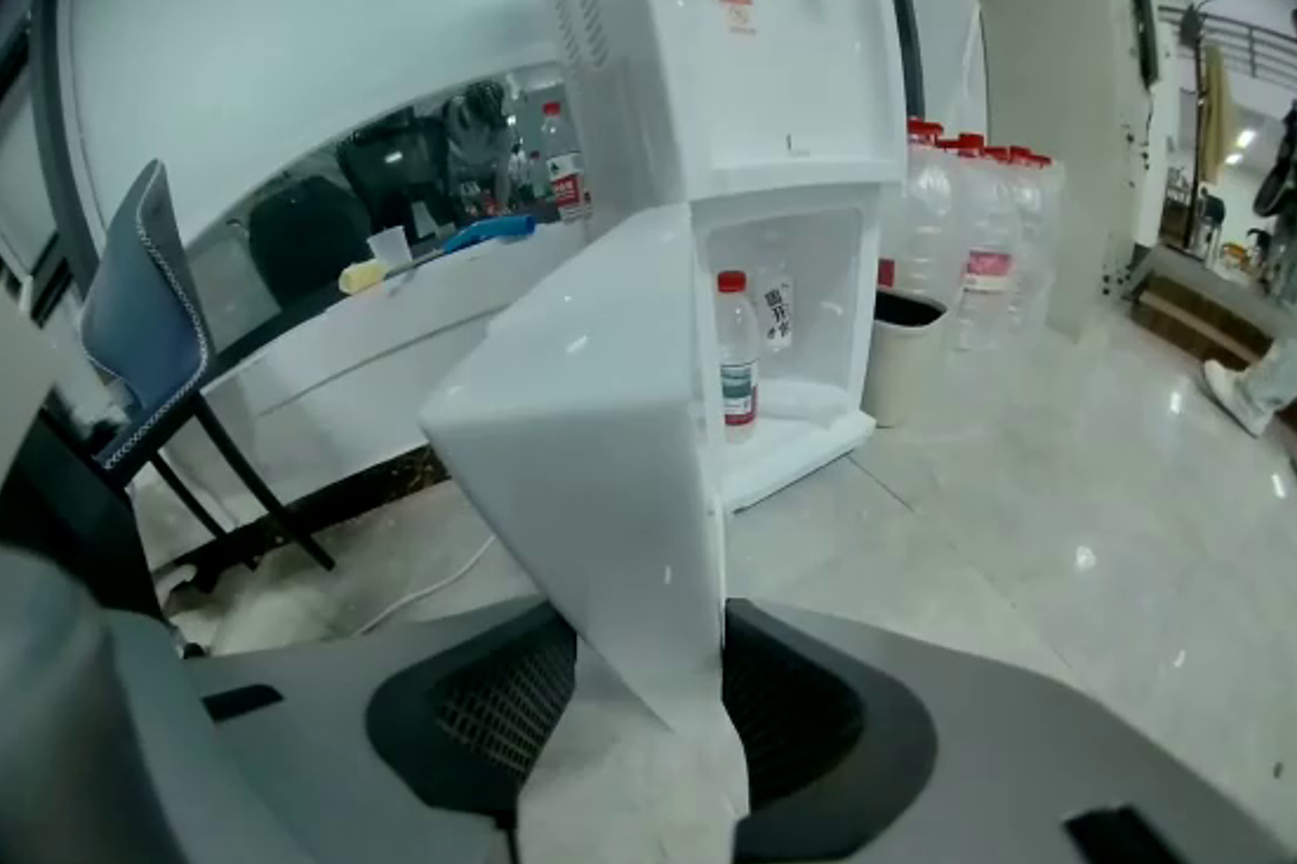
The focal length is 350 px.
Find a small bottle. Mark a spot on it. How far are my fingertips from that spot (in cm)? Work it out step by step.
Where the fingertips would meet: at (633, 599), depth ≈ 10.7 cm
Small bottle: at (735, 311), depth ≈ 39.3 cm
Forward = object depth − fingertip depth = 39.3 − 10.7 = 28.6 cm
Right of the fingertips ≈ 9.9 cm
Down from the fingertips ≈ -19.1 cm
Total distance = √(forward² + right² + down²) = √(28.6² + 9.9² + (-19.1)²) = 35.8 cm
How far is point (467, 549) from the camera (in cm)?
52.4
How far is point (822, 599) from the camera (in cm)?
37.6
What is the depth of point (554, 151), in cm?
53.4
